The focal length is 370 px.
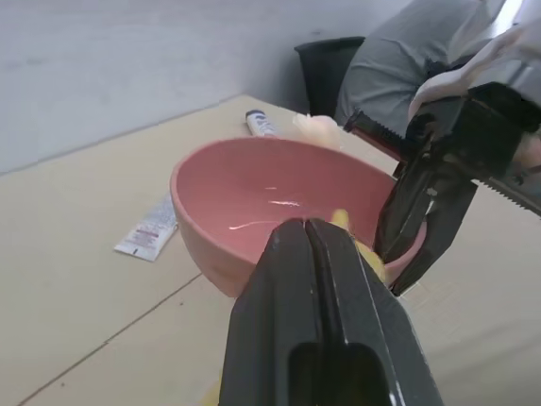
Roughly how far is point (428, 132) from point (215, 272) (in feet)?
0.407

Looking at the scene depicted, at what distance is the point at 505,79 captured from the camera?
0.139 metres

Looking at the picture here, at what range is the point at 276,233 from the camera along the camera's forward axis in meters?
0.080

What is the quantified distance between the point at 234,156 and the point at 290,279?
0.170 m

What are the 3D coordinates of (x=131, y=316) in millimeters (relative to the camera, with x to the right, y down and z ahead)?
(-125, 103, 337)

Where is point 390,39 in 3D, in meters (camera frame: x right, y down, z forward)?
(0.285, -0.390, 0.874)

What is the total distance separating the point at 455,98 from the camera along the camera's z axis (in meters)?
0.168

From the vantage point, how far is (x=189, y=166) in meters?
0.199

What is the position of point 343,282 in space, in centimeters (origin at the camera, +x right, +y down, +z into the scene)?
(1.3, 1.4, 6.5)

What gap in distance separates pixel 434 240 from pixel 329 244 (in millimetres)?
127

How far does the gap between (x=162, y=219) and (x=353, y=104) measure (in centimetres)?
66.3

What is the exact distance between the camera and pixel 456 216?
0.185 metres

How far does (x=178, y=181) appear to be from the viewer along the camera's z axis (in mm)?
186

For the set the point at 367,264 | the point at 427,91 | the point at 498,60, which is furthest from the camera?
the point at 427,91

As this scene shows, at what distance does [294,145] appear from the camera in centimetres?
24.5

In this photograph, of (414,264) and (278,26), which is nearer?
(414,264)

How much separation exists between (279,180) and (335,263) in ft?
0.579

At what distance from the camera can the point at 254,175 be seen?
0.237 meters

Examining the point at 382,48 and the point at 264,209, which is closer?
the point at 264,209

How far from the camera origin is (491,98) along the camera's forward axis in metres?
0.154

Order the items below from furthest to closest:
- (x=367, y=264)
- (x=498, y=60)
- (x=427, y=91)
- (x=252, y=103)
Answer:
(x=252, y=103), (x=427, y=91), (x=498, y=60), (x=367, y=264)

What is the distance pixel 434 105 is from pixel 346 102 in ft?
2.681

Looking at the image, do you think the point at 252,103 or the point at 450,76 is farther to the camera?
the point at 252,103
